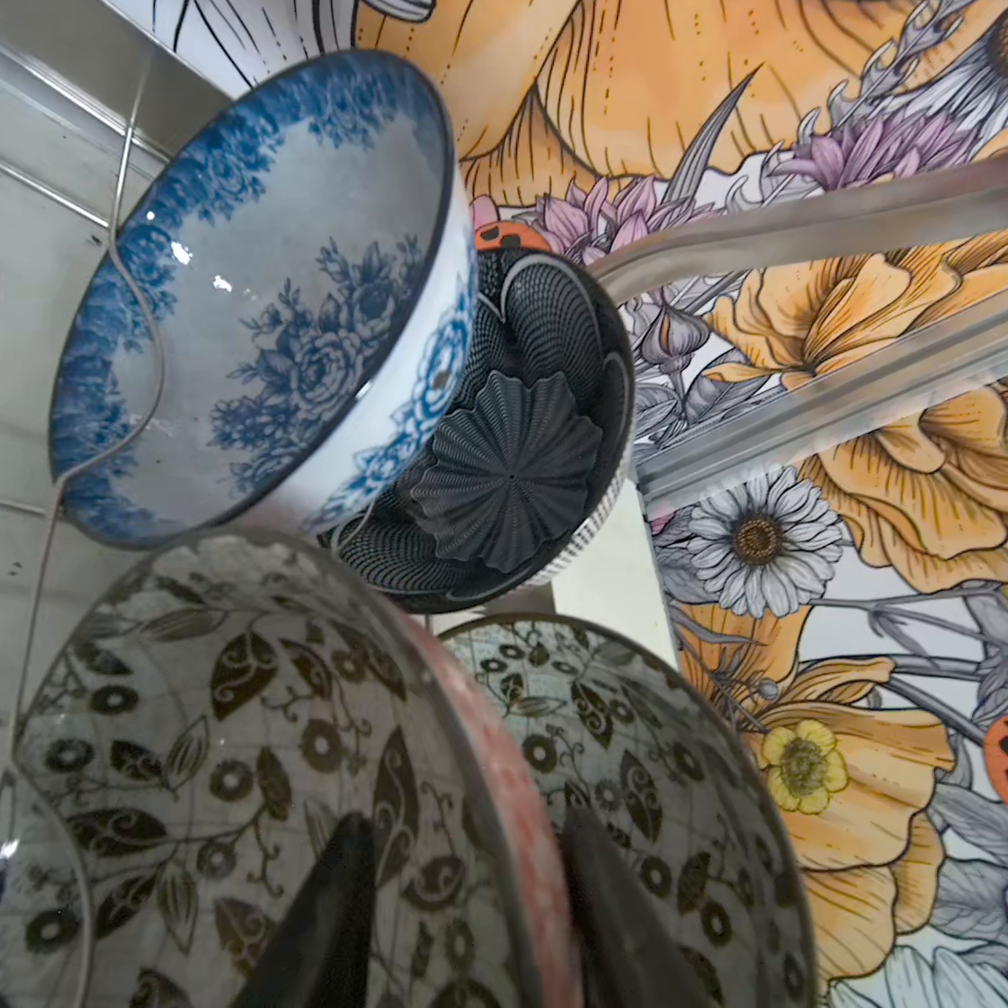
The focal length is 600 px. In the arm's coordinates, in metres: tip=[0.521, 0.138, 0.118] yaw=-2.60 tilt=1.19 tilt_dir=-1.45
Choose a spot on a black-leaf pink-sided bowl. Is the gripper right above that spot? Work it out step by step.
Black-leaf pink-sided bowl: at (227, 771)
Spot straight below the gripper: (257, 861)
Offset right in the image: about -0.009 m
Offset up in the image: about 0.016 m
Image right, in the arm's axes = (cos(yaw), sin(yaw)) = (cos(-2.60), sin(-2.60)) = (-0.857, -0.516)
Image up, in the arm's axes = (-sin(yaw), cos(yaw)) = (0.516, -0.857)
Move = offset right * image right + offset up * image up = -0.009 * (-0.857, -0.516) + 0.016 * (0.516, -0.857) = (0.016, -0.009) m
Goal = tip + move = (0.521, 0.138) + (0.016, -0.009) = (0.537, 0.129) m
Distance to move = sqrt(0.016^2 + (-0.009)^2) = 0.018 m
Lined up (within 0.02 m)? 0.018 < 0.02, so yes
